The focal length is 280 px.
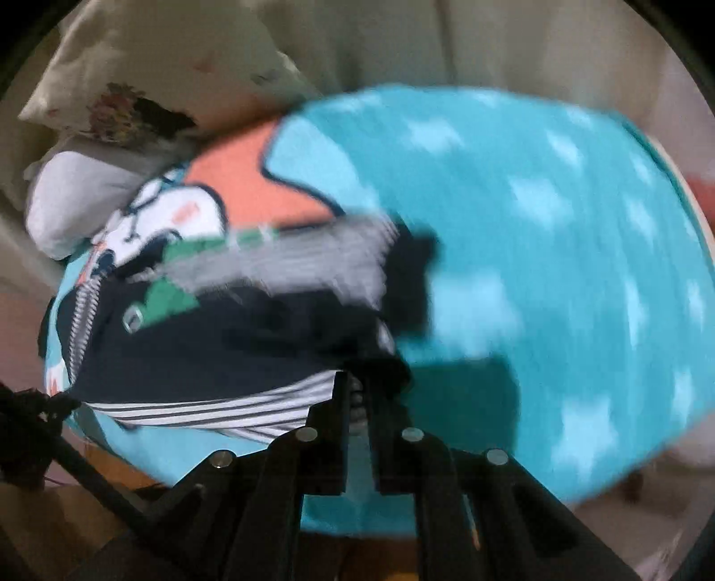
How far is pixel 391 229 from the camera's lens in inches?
6.39

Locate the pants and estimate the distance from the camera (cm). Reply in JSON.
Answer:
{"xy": [214, 349], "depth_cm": 14.3}

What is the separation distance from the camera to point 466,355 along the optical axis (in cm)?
13.2

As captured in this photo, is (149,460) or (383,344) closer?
(383,344)

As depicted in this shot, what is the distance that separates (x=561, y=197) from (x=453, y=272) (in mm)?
117

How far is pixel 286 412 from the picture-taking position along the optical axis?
5.03 inches

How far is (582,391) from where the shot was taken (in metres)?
0.108

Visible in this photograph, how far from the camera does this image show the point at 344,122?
22.0 centimetres

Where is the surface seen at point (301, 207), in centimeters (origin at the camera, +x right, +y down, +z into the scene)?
(-3.9, -7.5, 19.4)

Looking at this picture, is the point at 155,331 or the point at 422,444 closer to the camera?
the point at 422,444

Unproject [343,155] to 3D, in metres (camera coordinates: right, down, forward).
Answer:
(-0.008, -0.127, 0.204)

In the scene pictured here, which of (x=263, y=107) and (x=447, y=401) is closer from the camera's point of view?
(x=447, y=401)

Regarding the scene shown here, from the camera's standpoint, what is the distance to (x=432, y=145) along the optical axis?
0.188 metres

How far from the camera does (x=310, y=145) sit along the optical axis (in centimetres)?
21.8

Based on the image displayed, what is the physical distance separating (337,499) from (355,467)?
23 mm

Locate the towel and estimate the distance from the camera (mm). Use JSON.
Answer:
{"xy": [536, 267], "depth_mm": 137}

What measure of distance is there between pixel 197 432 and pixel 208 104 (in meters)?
0.336

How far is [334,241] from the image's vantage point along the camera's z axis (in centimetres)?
16.4

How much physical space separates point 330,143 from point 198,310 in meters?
0.177
